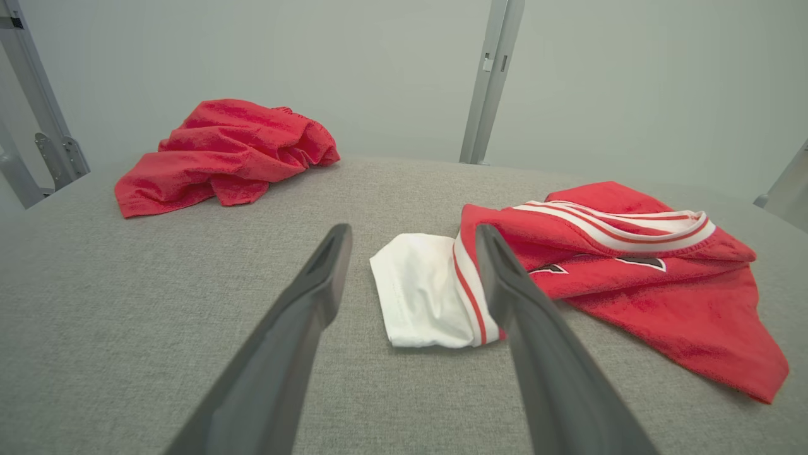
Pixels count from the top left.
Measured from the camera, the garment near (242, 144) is 0.293 m away.
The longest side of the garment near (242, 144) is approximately 0.206 m.
